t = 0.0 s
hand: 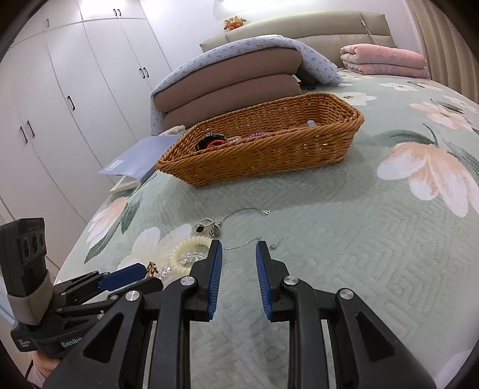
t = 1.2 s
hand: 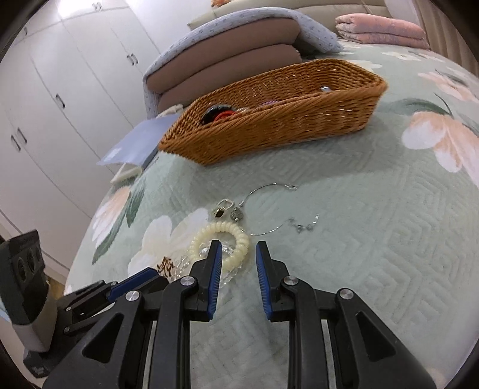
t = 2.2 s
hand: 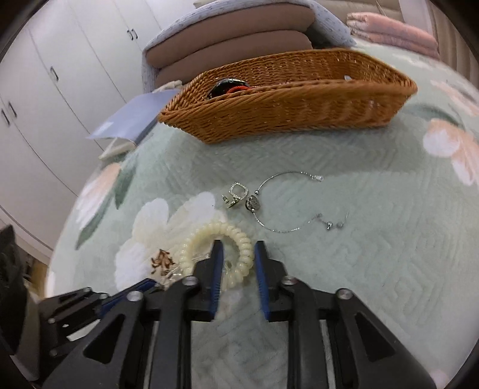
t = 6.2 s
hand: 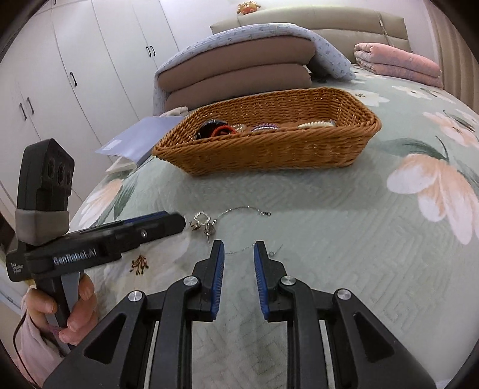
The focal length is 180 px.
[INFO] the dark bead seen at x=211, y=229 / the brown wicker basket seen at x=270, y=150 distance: 10.4 centimeters
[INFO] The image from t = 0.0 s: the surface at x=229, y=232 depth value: 18.9 centimeters
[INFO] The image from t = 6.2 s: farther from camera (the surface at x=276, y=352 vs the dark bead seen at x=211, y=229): the dark bead seen at x=211, y=229
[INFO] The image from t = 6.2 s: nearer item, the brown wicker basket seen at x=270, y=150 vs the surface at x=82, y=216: the brown wicker basket seen at x=270, y=150
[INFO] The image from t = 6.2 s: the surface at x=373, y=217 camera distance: 13.5 centimeters
